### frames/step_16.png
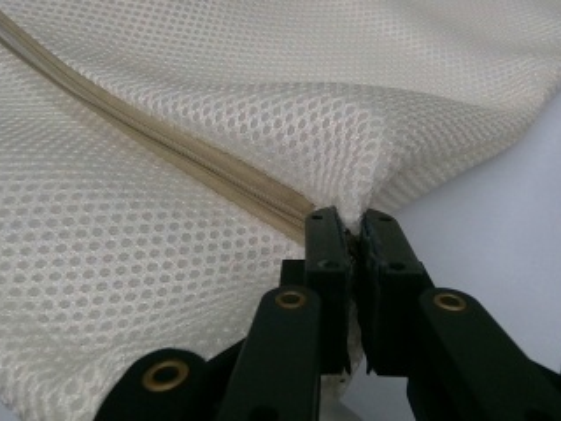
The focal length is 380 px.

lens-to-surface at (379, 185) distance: 11.8 cm
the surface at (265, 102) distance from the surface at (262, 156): 1.8 cm
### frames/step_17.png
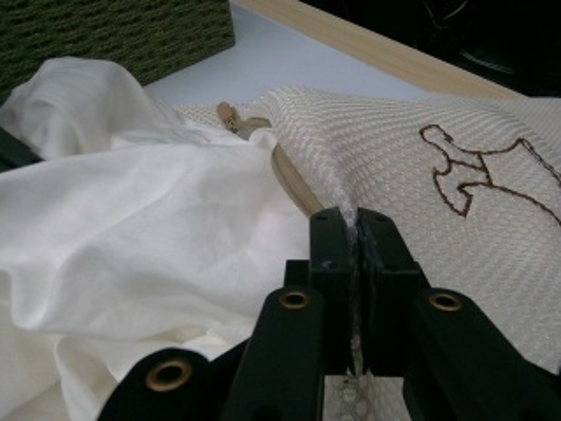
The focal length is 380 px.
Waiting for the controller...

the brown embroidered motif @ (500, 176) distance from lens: 23.3 cm
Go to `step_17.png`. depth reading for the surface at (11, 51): 31.8 cm
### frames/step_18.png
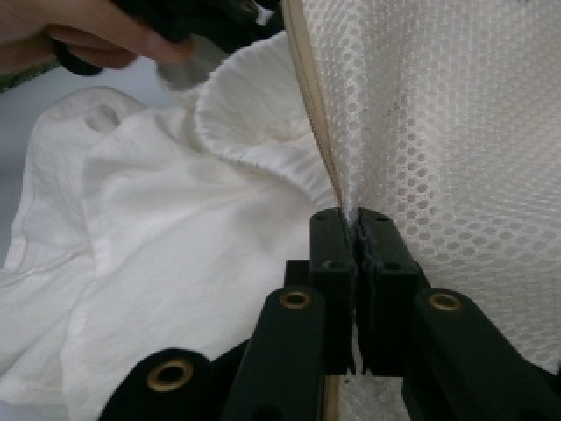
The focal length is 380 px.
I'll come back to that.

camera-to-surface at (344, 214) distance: 11.1 cm
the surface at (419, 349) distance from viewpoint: 6.9 cm
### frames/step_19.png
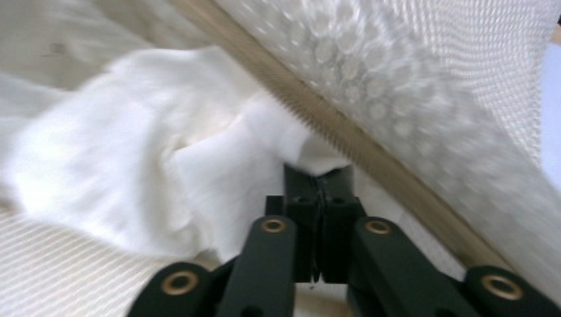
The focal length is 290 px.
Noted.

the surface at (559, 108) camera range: 19.6 cm
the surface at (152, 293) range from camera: 5.3 cm
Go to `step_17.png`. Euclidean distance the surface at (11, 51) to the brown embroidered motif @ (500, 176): 37.9 cm
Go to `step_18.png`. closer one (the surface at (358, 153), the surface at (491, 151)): The surface at (358, 153)
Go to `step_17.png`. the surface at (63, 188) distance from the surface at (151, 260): 4.4 cm
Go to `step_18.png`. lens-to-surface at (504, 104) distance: 17.4 cm
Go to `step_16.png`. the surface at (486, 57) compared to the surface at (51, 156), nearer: The surface at (51, 156)
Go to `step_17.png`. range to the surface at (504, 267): 20.0 cm
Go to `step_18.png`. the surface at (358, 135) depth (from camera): 12.3 cm
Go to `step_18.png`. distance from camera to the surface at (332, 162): 12.3 cm
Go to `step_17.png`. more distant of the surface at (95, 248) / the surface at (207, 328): The surface at (207, 328)
